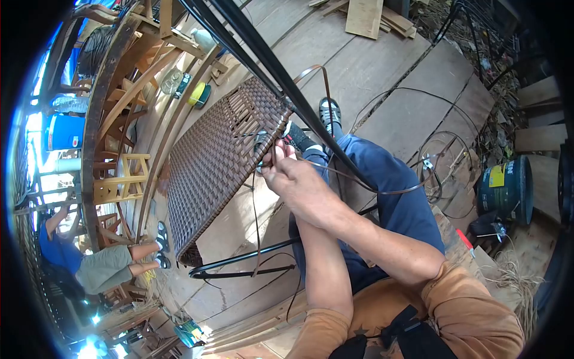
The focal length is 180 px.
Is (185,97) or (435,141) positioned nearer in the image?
(435,141)

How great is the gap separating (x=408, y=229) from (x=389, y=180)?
0.406 ft

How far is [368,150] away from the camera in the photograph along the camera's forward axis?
534 mm

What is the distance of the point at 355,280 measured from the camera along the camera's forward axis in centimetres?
40.2

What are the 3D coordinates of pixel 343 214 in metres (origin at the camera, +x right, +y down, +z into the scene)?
(0.060, 0.034, 0.209)

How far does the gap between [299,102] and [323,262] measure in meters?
0.26

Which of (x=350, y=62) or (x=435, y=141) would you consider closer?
(x=435, y=141)

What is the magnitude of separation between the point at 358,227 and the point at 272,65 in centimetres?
19.0

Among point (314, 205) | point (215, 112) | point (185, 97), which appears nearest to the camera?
point (314, 205)

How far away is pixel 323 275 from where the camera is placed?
0.960 feet

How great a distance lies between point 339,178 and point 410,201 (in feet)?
1.39

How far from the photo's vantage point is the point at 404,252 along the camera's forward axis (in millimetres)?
202

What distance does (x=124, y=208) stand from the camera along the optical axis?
162.8 centimetres

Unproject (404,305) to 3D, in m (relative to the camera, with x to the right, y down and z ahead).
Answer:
(0.206, 0.219, 0.234)

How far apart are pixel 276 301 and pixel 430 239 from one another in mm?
991

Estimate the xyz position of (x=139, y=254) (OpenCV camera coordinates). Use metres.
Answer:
(-1.197, 0.542, 0.984)

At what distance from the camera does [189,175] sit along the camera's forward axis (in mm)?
380

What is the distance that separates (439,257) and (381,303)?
149mm

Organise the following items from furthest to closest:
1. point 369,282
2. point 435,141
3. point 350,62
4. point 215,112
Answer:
point 350,62, point 435,141, point 215,112, point 369,282

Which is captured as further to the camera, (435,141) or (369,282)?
(435,141)

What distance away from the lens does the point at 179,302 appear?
1.41 m

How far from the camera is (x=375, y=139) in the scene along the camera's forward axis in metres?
0.70

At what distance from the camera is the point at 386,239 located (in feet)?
0.68
